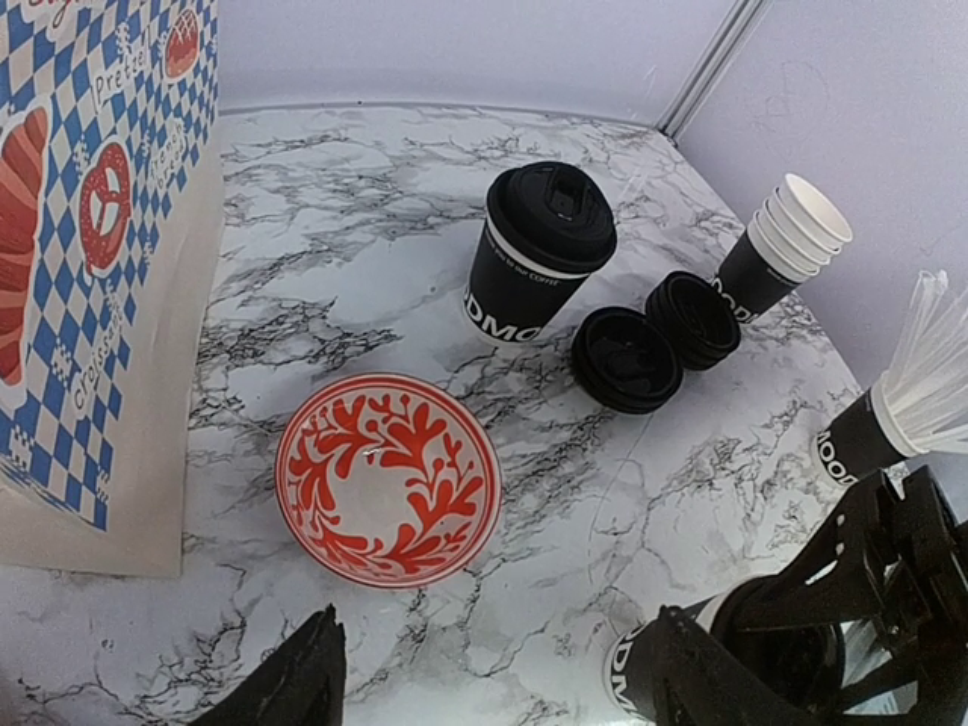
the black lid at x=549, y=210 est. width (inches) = 3.4
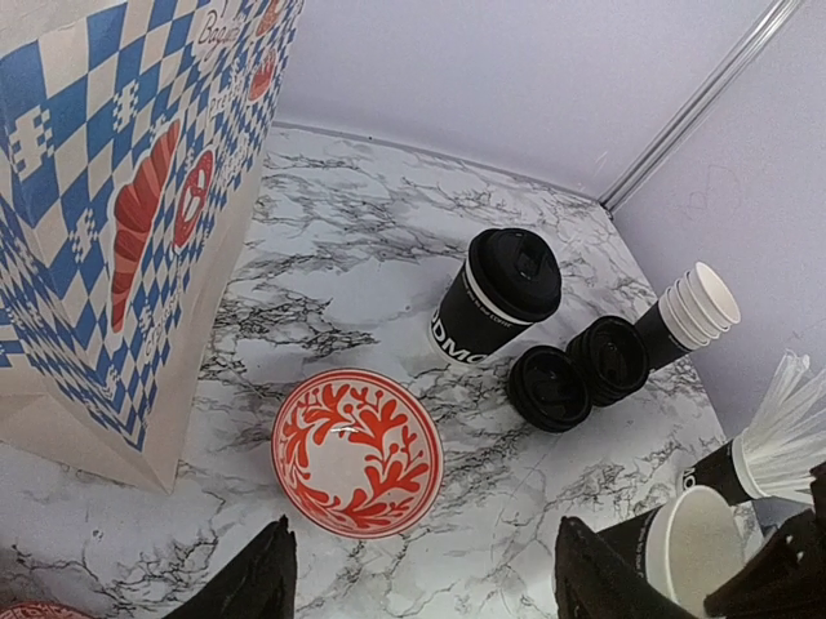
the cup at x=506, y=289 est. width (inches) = 3.0
